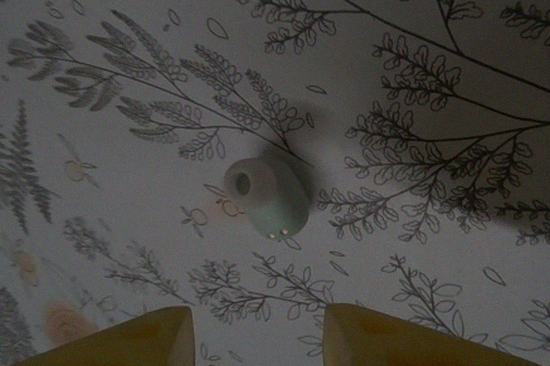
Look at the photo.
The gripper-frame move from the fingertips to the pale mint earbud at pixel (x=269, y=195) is 3 mm right, 11 mm up and 30 mm forward.
